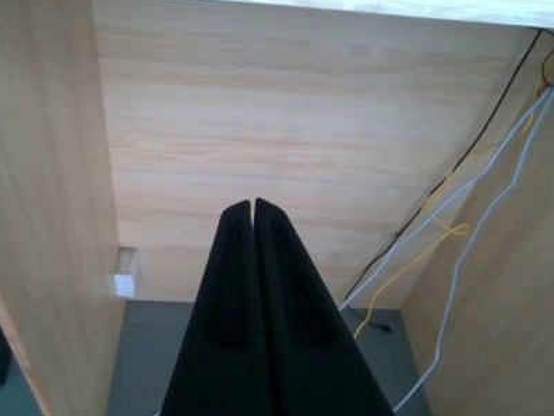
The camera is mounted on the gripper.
less depth (the spot at pixel [530, 57] vs the spot at pixel [445, 166]): the spot at pixel [530, 57]
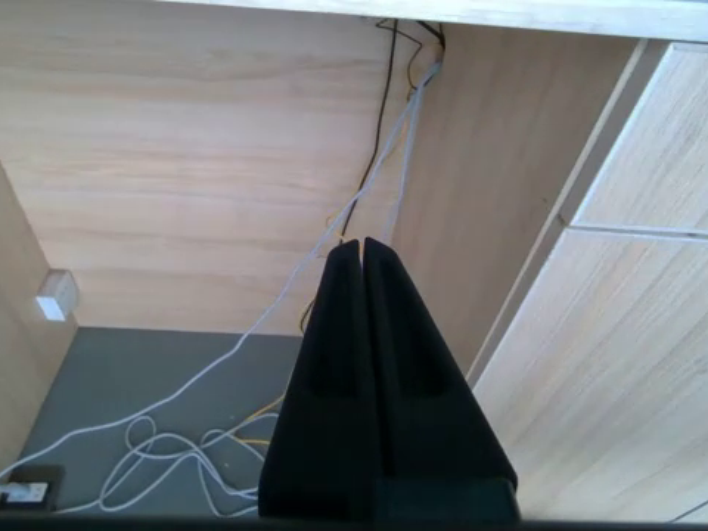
less depth (the spot at pixel [236, 388] vs the spot at pixel [164, 170]): the spot at pixel [164, 170]
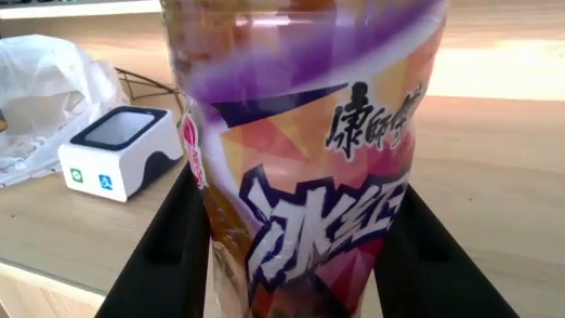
less depth (the spot at pixel [66, 286] vs the spot at pixel [472, 145]): the spot at pixel [66, 286]
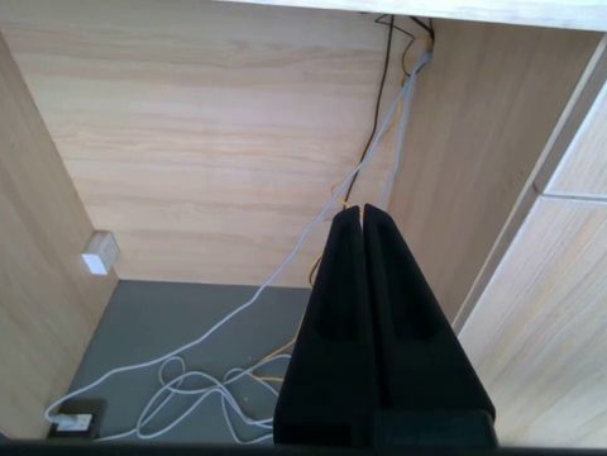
less depth (the spot at pixel [514, 413] vs the spot at pixel [113, 319]): the spot at pixel [514, 413]
